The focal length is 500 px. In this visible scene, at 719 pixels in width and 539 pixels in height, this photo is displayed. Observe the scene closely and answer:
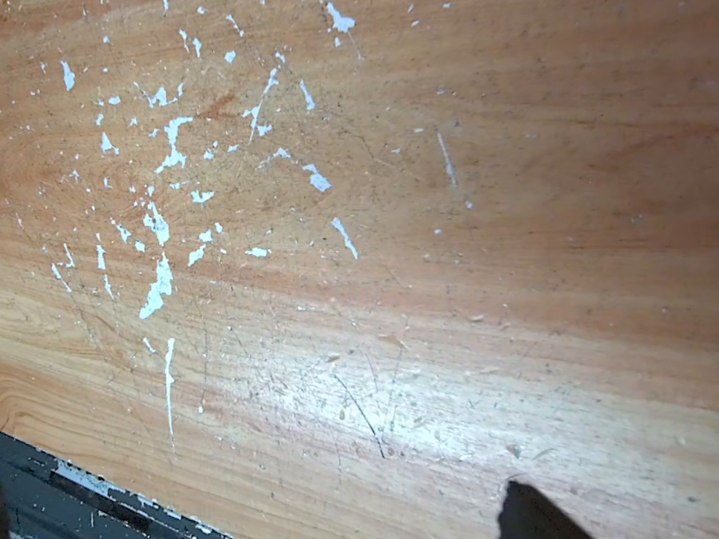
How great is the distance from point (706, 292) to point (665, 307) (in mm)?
12

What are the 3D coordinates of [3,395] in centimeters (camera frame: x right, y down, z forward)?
(-25.3, 8.5, 31.8)

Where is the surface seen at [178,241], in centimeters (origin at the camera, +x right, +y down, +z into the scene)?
(-9.8, -1.4, 25.4)

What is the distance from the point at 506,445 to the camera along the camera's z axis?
0.685 feet

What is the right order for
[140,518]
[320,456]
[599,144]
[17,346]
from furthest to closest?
1. [17,346]
2. [140,518]
3. [320,456]
4. [599,144]

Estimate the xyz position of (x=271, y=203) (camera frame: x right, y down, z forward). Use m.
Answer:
(-0.043, -0.030, 0.233)

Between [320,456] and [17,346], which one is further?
[17,346]

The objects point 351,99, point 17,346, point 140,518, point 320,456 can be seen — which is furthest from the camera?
point 17,346

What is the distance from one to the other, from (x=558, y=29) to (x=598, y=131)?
37mm

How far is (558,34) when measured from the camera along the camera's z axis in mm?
190

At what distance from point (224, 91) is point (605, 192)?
16.7 cm

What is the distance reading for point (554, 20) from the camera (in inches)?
7.46

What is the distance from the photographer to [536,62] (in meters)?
0.192

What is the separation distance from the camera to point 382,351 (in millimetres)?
222

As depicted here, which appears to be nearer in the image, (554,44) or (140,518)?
(554,44)

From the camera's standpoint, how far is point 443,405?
21.5 centimetres

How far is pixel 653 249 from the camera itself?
188mm

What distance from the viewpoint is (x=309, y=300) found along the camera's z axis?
0.231 m

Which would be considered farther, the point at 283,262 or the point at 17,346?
the point at 17,346

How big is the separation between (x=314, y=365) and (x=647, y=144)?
148 millimetres

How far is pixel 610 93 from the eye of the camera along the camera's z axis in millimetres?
187

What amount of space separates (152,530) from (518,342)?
0.743ft

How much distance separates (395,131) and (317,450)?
0.138 meters
